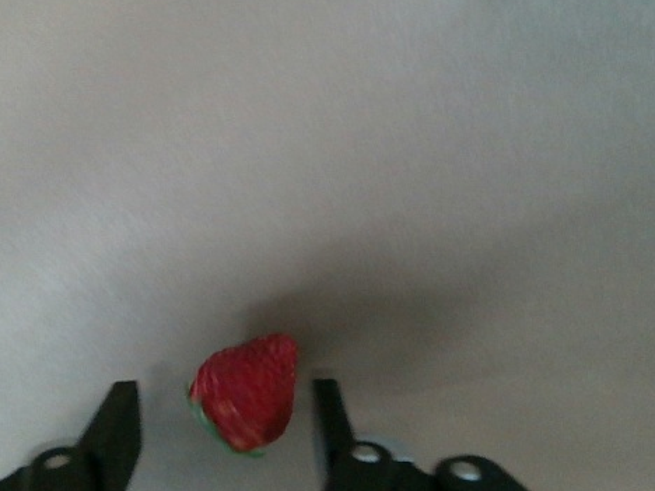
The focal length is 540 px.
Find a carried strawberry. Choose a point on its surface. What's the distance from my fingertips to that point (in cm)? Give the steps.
Where the fingertips would meet: at (225, 404), depth ≈ 16.4 cm
Carried strawberry: at (244, 386), depth ≈ 14.0 cm
Forward = object depth - fingertip depth = 14.0 - 16.4 = -2.4 cm
Right of the fingertips ≈ 0.7 cm
Down from the fingertips ≈ -1.4 cm
Total distance = √(forward² + right² + down²) = √((-2.4)² + 0.7² + (-1.4)²) = 2.9 cm
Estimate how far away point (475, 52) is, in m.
0.146
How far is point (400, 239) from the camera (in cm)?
15.9
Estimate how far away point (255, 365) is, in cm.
14.4
